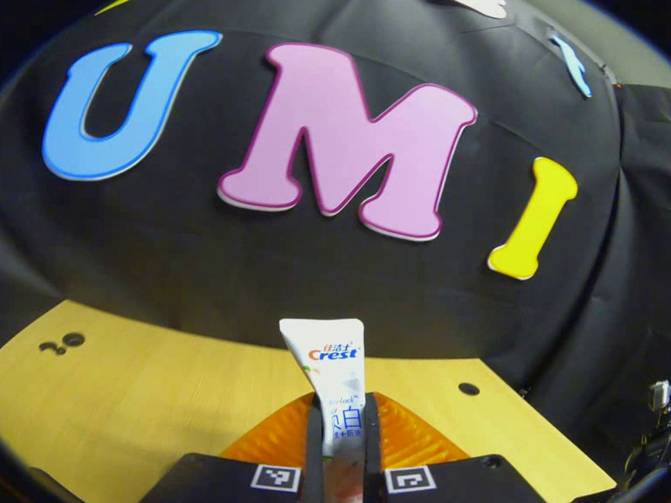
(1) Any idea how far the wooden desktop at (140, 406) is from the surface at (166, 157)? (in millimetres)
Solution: 408 millimeters
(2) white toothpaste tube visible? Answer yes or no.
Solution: yes
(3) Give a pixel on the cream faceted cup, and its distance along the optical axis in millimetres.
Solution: no cream faceted cup in view
